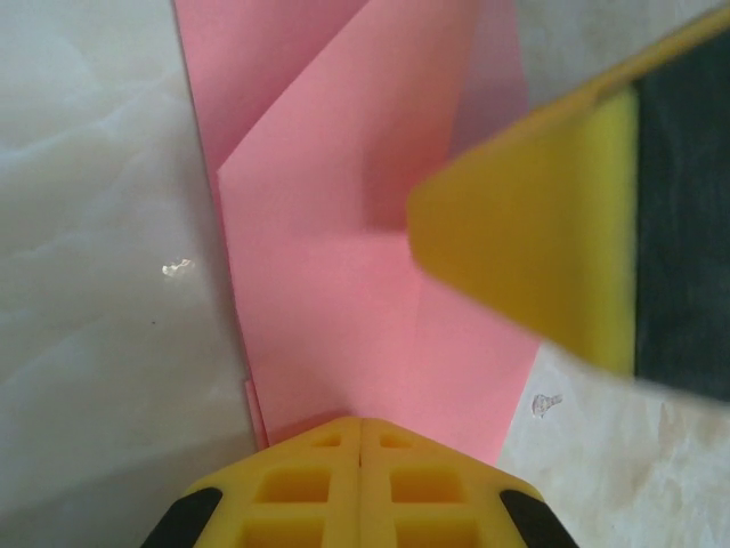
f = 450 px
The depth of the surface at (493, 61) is 11.9cm.
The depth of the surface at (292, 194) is 8.8cm.
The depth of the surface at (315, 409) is 9.1cm.
